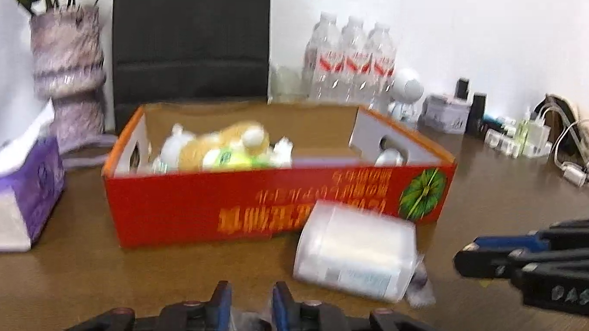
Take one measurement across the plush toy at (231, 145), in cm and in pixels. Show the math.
True size: about 15.3 cm
Edge pixels: (161, 148), (291, 143)
Size in the image = sqrt((291 - 161)^2 + (148 - 143)^2) = 130 px
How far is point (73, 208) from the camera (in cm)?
31.7
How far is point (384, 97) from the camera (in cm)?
63.6
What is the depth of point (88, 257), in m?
0.250
